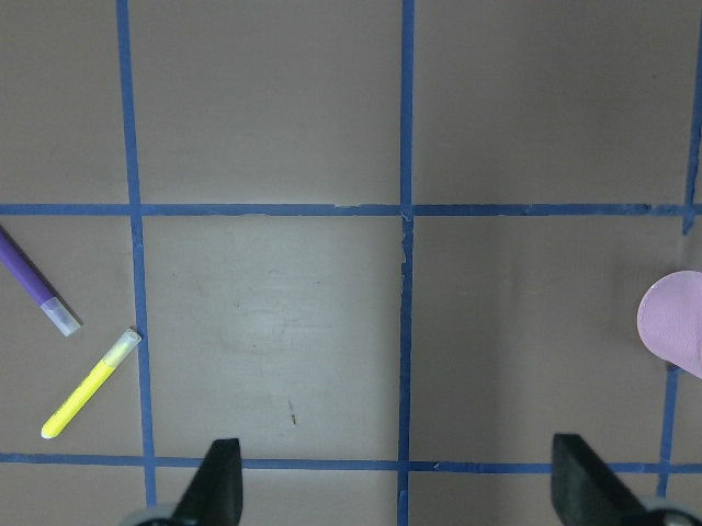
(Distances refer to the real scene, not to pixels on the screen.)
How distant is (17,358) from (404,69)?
0.442 meters

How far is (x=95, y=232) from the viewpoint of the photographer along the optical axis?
1.502 ft

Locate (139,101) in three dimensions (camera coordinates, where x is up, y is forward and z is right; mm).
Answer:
(142, 440, -185)

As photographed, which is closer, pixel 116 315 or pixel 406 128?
pixel 406 128

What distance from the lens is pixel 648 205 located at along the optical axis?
17.26 inches

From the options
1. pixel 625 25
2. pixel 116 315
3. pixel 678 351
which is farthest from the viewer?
pixel 116 315

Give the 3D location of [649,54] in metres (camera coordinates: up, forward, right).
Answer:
(0.176, 0.421, 0.246)

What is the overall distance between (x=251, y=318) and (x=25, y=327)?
213 millimetres

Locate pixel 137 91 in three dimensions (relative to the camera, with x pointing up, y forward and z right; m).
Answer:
(0.150, 0.439, -0.187)

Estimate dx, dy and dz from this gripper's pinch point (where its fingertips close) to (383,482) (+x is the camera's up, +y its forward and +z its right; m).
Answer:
(-0.149, 0.322, 0.015)

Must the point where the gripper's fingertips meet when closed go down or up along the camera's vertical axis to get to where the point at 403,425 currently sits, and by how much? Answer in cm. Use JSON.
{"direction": "down", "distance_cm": 9.2}

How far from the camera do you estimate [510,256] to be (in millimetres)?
449

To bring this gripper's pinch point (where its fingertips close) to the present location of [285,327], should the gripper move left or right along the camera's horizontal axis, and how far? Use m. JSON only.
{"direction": "left", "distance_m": 0.075}

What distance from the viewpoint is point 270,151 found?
443 mm

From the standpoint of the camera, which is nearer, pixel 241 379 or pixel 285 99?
pixel 285 99

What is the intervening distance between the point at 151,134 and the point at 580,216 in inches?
14.96

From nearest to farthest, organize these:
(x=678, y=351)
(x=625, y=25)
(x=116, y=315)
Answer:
(x=678, y=351) → (x=625, y=25) → (x=116, y=315)

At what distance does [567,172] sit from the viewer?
43.7 cm

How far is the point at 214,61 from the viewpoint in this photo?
1.423ft

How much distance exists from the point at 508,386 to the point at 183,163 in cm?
35.3

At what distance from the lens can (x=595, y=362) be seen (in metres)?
0.459

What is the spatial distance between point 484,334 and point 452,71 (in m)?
0.231

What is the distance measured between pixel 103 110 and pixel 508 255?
1.234 feet

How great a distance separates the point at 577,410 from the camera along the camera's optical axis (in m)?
0.466

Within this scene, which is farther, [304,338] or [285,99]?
[304,338]

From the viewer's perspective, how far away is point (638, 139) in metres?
0.431

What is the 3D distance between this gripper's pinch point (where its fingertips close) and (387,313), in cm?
30.0
